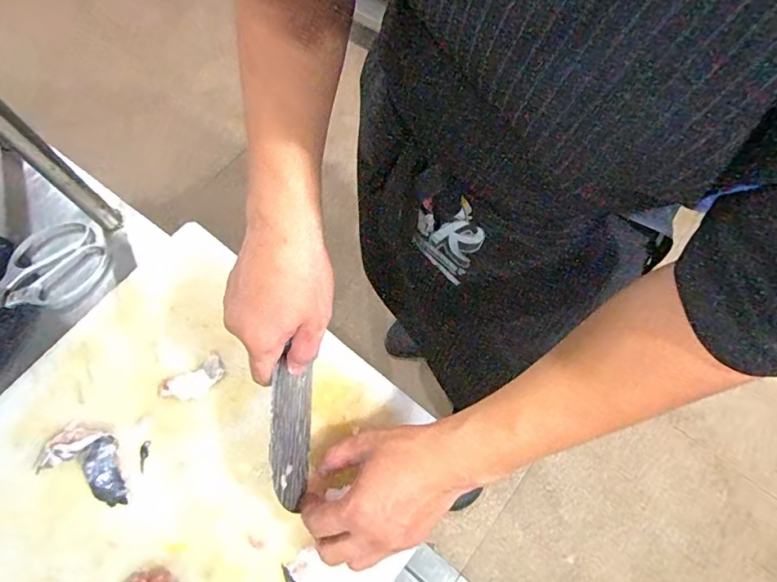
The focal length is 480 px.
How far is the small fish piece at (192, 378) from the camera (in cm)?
46.8
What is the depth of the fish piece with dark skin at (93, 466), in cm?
44.5
